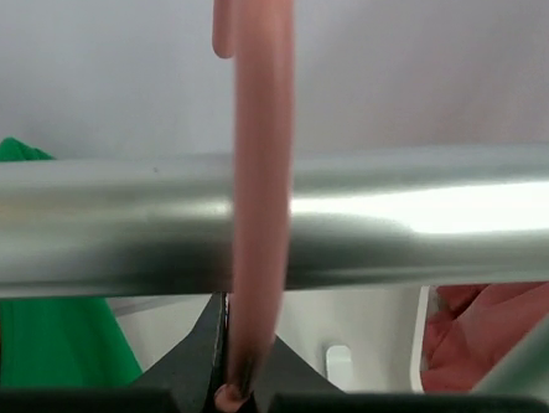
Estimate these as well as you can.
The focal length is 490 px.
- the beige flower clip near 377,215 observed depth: Not in view
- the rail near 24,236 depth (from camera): 6.3 centimetres
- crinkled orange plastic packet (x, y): Crinkled orange plastic packet not visible
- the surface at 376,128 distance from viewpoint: 52.7 centimetres
